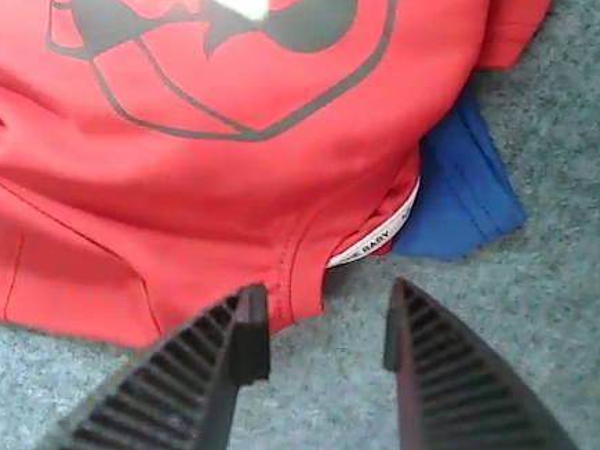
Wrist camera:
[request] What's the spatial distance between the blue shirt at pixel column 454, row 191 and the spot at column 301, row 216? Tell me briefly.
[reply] Somewhere around 2.6 inches.
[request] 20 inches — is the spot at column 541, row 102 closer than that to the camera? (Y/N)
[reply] Y
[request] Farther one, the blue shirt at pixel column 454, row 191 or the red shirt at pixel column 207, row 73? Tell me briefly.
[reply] The blue shirt sits farther back.
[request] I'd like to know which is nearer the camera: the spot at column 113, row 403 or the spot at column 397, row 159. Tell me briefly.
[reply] Should be the spot at column 113, row 403.
